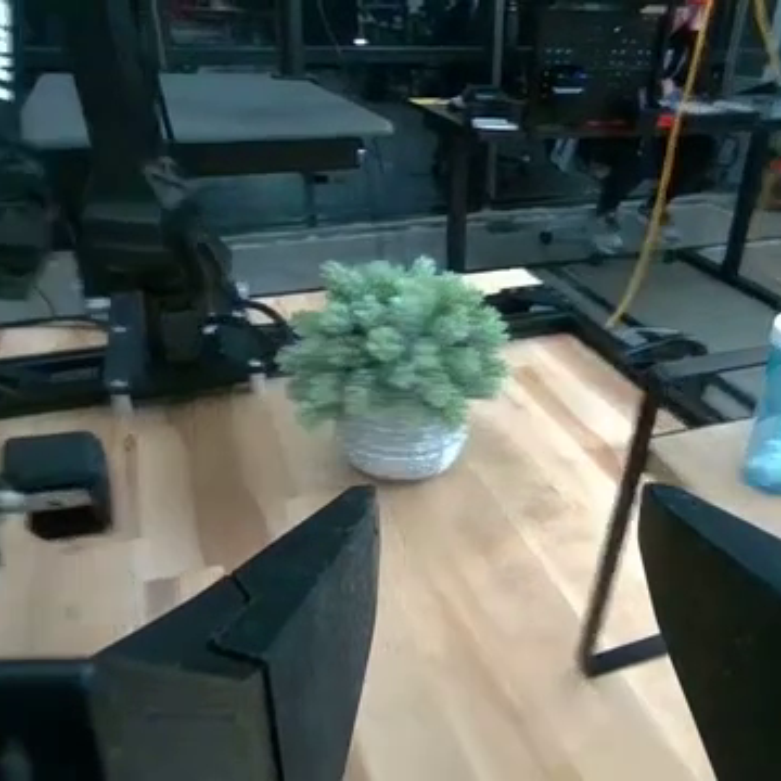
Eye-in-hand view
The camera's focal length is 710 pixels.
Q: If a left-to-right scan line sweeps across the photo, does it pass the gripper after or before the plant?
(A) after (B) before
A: A
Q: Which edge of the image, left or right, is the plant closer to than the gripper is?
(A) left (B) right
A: A
